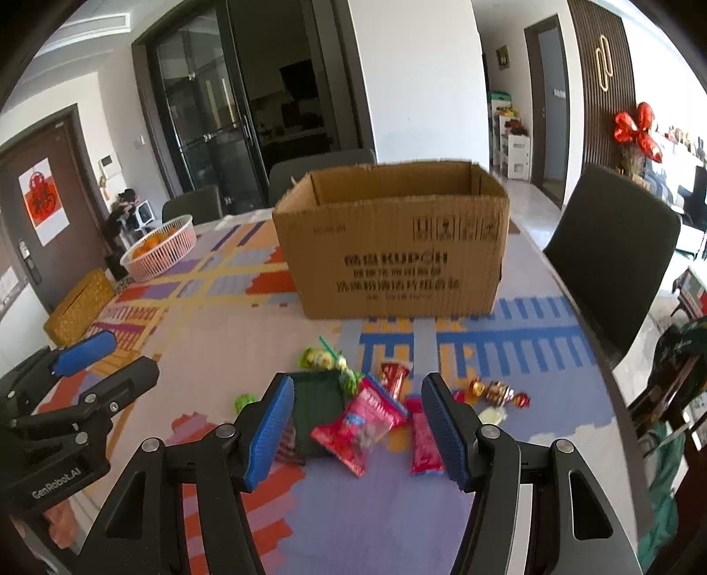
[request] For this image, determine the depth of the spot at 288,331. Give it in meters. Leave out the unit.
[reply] 0.341
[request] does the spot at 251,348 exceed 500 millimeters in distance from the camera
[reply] Nope
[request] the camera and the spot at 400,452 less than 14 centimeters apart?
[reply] Nope
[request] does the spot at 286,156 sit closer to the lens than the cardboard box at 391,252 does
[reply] Nope
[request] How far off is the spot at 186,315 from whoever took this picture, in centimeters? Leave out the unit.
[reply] 40.8
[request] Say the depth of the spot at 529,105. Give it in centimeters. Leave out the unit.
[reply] 213.1
